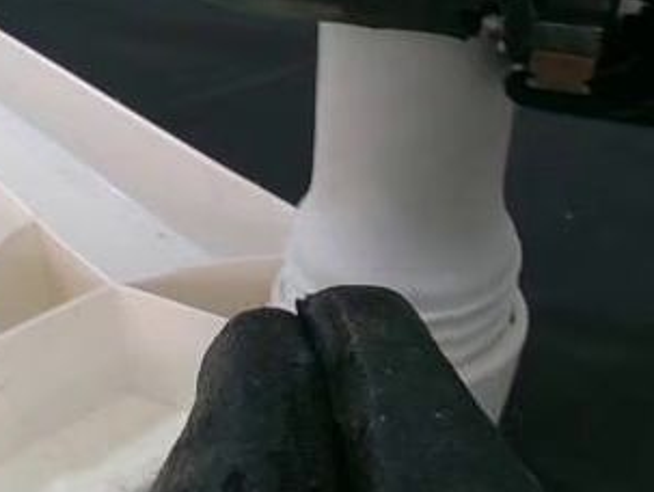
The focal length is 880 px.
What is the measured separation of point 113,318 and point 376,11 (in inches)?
3.11

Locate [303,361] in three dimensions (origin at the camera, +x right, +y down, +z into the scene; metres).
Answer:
(-0.002, 0.010, 0.078)

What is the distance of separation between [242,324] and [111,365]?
3.21 inches

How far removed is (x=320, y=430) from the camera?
0.070m

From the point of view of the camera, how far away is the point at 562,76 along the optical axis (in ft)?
0.365

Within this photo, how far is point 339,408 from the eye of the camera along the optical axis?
2.88 inches

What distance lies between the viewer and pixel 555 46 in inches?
4.27

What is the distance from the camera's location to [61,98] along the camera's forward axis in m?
0.265

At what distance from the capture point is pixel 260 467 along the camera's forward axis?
0.211ft

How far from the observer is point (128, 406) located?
6.34 inches

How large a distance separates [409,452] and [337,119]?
0.084 meters

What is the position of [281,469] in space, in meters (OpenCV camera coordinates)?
(-0.003, 0.016, 0.065)

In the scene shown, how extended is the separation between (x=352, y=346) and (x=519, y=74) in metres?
0.054

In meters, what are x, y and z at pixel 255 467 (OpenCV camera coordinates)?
(-0.005, 0.016, 0.064)

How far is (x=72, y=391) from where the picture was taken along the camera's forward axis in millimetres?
157

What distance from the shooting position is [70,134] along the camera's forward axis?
0.265 meters
